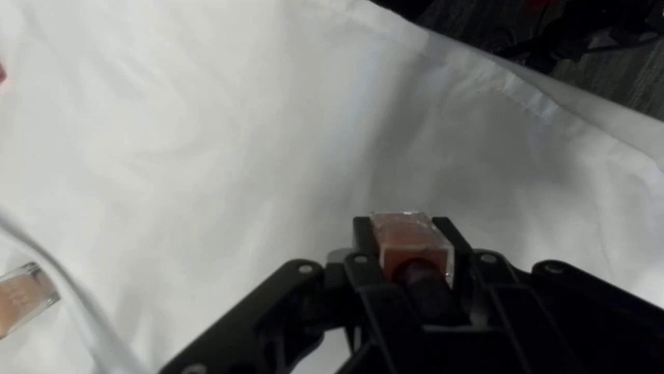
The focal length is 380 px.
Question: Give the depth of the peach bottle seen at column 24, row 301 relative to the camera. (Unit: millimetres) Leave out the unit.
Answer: 202

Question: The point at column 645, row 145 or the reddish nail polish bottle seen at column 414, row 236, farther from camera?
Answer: point at column 645, row 145

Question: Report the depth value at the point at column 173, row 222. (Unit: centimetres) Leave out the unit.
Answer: 21.4

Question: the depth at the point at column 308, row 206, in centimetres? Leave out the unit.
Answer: 21.2

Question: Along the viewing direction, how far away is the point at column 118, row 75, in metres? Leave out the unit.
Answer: 0.197

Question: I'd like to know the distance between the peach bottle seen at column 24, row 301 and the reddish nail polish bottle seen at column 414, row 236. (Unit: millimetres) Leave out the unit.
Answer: 208

